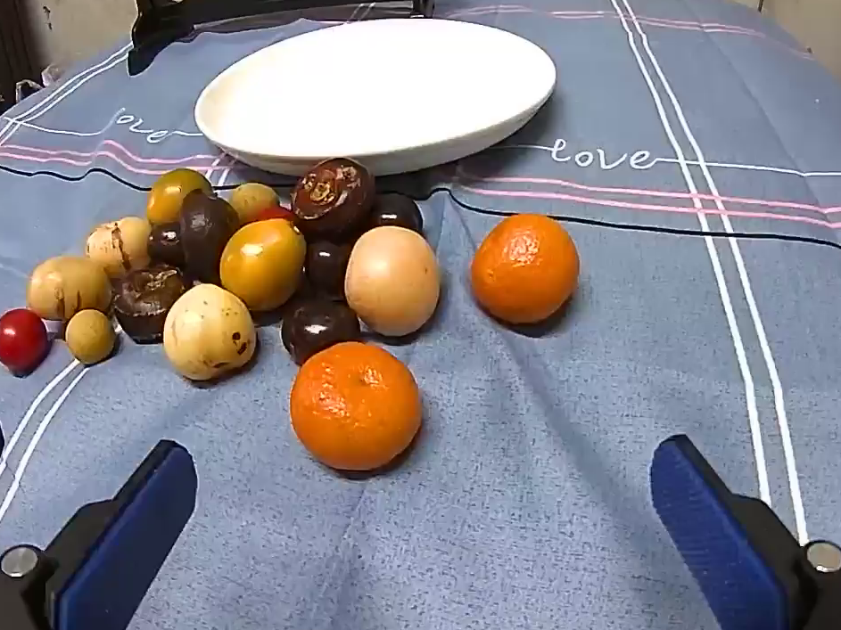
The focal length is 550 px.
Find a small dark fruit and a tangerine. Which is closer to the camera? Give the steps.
Small dark fruit: at (316, 325), depth ≈ 21.3 cm
Tangerine: at (355, 410), depth ≈ 17.0 cm
Compare the depths: 17.0 < 21.3
Closer to the camera: tangerine
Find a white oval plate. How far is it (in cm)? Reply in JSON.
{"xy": [395, 96], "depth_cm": 39.3}
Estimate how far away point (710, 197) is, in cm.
27.9
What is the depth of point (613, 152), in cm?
32.4
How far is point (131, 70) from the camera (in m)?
0.533
